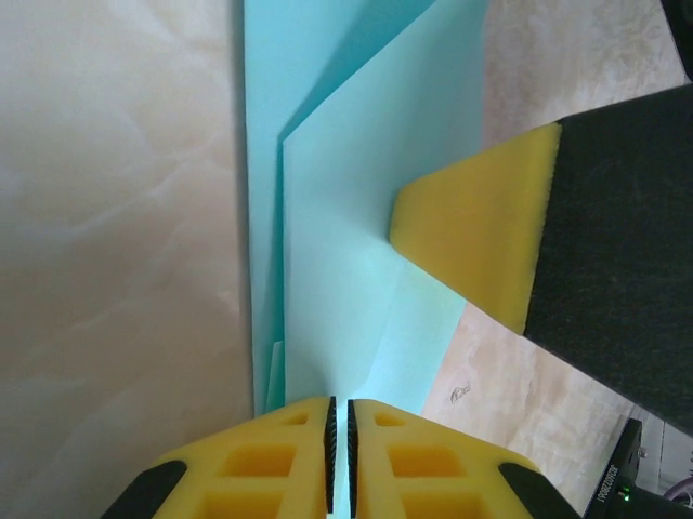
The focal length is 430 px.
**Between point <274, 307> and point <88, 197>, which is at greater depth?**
point <274, 307>

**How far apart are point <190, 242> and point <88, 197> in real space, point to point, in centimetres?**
about 1.8 centimeters

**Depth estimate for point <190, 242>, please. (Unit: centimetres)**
about 7.7 centimeters

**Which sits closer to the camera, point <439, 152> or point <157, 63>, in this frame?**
point <157, 63>

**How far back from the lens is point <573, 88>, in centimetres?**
about 20.3 centimeters

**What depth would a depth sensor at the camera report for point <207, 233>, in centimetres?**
about 7.9 centimeters

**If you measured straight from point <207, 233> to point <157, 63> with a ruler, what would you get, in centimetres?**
about 2.9 centimeters

